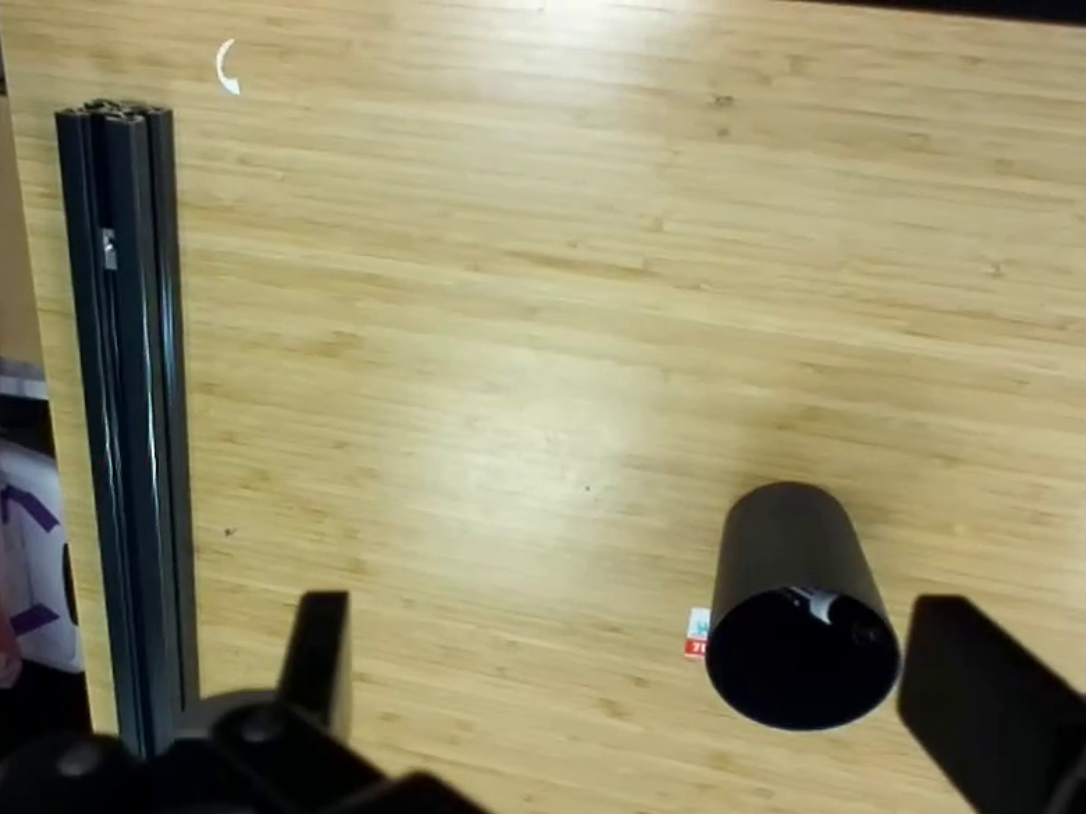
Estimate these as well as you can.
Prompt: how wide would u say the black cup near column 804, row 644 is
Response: 3.4 in

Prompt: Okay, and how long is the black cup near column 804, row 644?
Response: 5.3 in

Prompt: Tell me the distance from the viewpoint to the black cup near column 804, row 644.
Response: 21.5 in

